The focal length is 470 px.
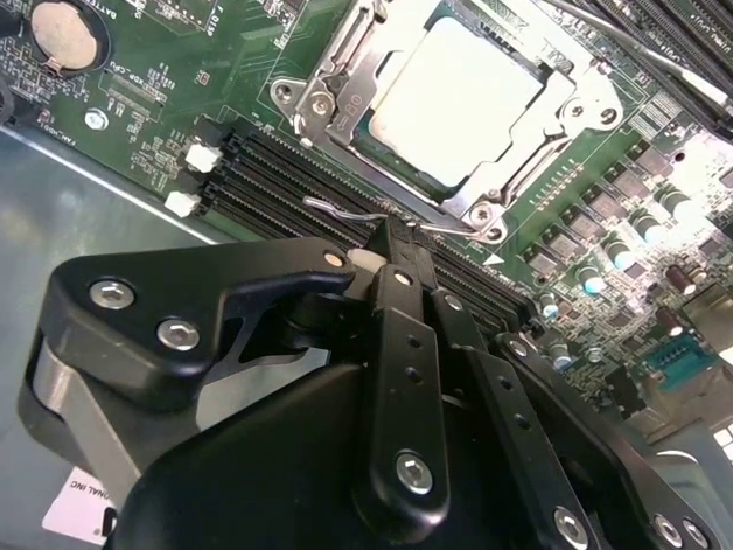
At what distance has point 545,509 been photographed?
0.215 ft

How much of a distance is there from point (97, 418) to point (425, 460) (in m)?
0.047

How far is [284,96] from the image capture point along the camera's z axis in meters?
0.158

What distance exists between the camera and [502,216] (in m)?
0.178

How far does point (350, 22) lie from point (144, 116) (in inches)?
3.17

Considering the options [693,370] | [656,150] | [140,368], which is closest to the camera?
[140,368]

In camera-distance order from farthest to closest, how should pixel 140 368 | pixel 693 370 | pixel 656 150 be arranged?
pixel 693 370
pixel 656 150
pixel 140 368

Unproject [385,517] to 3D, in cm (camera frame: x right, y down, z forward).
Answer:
(0.2, 3.1, 5.8)

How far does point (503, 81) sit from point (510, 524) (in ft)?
0.409

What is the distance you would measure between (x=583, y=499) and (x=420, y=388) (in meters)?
0.044

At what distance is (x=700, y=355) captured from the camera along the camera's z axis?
20.0 cm

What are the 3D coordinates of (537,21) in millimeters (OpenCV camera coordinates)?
(52, -76, 138)

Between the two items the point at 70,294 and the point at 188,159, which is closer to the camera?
the point at 70,294

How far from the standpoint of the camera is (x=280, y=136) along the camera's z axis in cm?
16.5

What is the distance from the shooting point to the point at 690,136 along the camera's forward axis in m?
0.157

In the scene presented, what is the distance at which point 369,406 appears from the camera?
7.3 centimetres

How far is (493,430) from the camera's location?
8.1 centimetres

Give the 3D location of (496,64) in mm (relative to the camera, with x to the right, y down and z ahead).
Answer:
(40, -64, 140)

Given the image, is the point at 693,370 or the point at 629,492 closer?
the point at 629,492

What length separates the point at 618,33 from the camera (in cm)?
13.9

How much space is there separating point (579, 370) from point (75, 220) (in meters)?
0.228

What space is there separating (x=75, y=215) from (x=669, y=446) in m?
0.260

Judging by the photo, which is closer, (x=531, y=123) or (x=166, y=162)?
(x=531, y=123)
